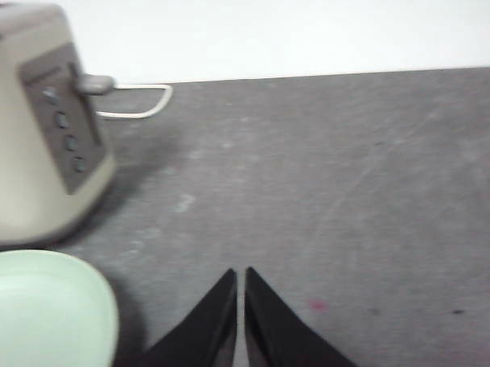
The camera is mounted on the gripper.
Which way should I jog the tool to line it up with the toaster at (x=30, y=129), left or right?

left

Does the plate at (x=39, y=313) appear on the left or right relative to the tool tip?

left

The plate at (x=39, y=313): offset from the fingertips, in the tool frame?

left: 142 mm, down: 102 mm and forward: 106 mm

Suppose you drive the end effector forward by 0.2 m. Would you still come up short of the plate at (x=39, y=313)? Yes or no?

no

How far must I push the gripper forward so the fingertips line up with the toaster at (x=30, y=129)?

approx. 166 mm

